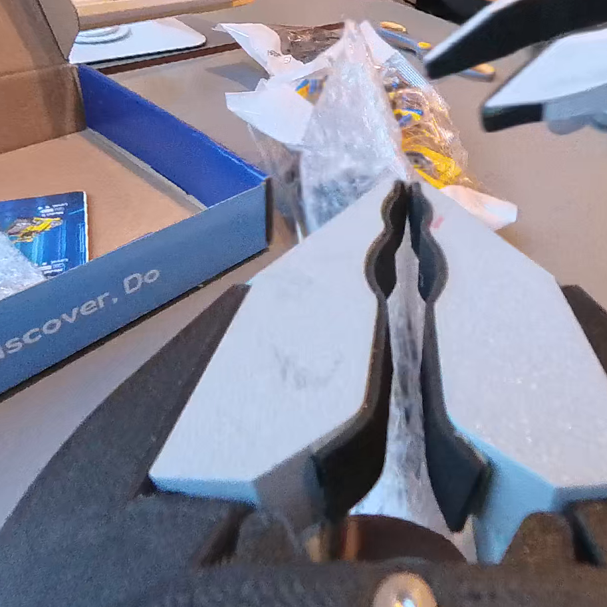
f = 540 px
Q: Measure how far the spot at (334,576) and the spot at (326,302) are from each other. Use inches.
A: They're about 1.8 in apart.
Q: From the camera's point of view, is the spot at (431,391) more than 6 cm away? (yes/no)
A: yes
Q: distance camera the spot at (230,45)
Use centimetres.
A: I'd say 66.2 cm.
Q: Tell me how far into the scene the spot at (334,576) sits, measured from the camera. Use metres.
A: About 0.056 m.
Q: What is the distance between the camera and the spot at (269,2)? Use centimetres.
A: The camera is 79.4 cm from the spot at (269,2).
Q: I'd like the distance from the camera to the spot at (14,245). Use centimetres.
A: Somewhere near 35.0 cm.
